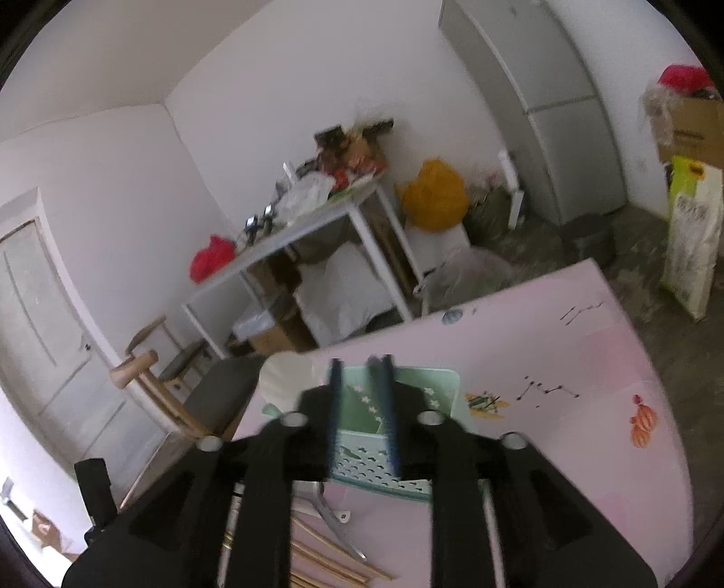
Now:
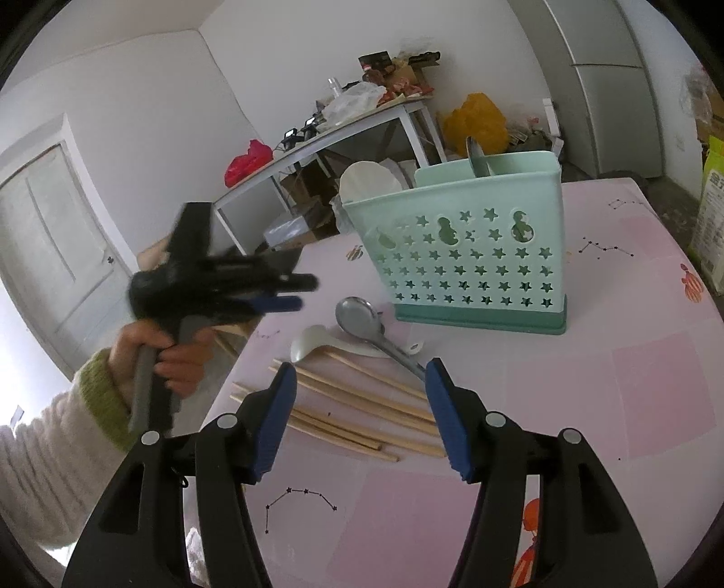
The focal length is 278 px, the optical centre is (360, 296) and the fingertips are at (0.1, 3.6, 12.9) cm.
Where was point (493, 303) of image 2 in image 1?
[410, 489]
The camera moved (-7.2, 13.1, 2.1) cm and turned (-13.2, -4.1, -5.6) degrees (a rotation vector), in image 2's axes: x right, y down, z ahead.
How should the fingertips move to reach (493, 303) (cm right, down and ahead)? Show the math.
In image 1: (410, 489)
Lens distortion: too large to triangulate
Estimated depth ≈ 23.2 cm
Right of the camera ≈ 12.1 cm
Down from the camera ≈ 0.6 cm
Offset = (right, down, depth) - fingertips = (12.1, 0.6, 23.2) - (0.1, 3.6, 12.9) = (12.0, -3.0, 10.3) cm
Between the fingers? no
